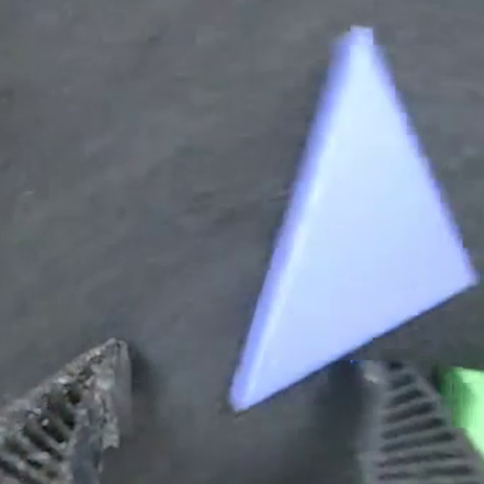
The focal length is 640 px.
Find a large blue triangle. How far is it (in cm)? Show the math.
Location: (369, 253)
Opposite edges: (287, 214), (473, 272)
Size in the image = sqrt((473 - 287)^2 + (272 - 214)^2) = 195 px
Physical size: about 3.8 cm
Depth = focal length * physical size / size in the image = 640 * 3.8 / 195 = 12.5 cm
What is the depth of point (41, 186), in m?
0.109
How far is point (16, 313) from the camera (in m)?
0.113
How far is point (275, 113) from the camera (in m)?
0.113
